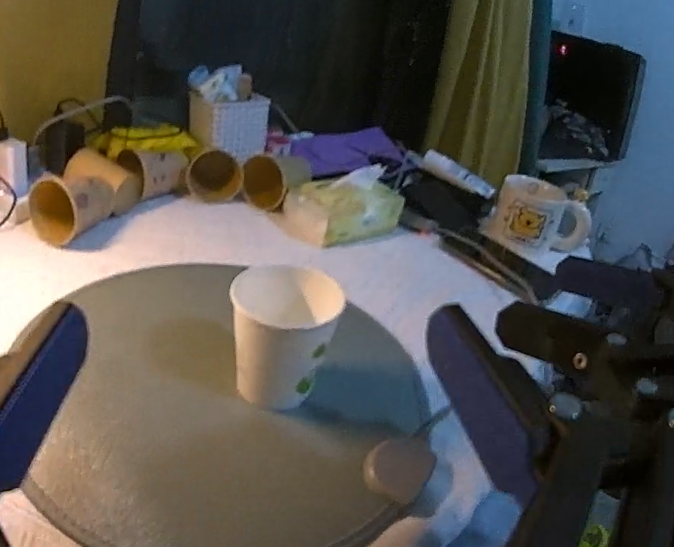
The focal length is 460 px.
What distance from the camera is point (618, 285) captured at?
0.651 ft

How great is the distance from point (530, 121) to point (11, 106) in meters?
1.226

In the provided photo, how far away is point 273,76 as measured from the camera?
0.949 metres

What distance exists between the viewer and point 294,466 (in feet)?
0.889

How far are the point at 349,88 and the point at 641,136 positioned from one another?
1.454 m

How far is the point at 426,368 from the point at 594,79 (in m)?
1.757

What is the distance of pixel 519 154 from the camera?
1.215 meters

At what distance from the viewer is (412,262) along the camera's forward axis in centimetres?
53.1

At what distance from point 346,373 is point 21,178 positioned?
0.420 m

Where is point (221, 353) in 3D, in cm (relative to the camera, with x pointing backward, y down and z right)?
(-34.4, 6.3, -8.6)

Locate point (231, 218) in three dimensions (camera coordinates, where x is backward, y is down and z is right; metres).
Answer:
(-0.554, -0.067, -0.129)

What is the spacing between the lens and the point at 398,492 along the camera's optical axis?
25.6 centimetres

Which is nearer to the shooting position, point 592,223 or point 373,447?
point 373,447

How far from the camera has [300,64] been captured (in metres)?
1.018

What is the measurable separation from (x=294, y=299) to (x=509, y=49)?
43.98 inches

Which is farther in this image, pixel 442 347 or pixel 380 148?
pixel 380 148

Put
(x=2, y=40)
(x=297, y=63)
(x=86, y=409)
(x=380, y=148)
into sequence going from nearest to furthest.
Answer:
1. (x=86, y=409)
2. (x=2, y=40)
3. (x=380, y=148)
4. (x=297, y=63)

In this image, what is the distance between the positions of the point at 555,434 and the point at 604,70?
77.71 inches

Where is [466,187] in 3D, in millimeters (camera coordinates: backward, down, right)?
(-669, -123, 199)

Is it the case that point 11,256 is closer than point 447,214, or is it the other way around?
point 11,256

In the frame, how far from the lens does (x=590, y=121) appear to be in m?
1.568

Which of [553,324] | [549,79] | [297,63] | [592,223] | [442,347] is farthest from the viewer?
[592,223]

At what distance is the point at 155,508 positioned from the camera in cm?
21.9
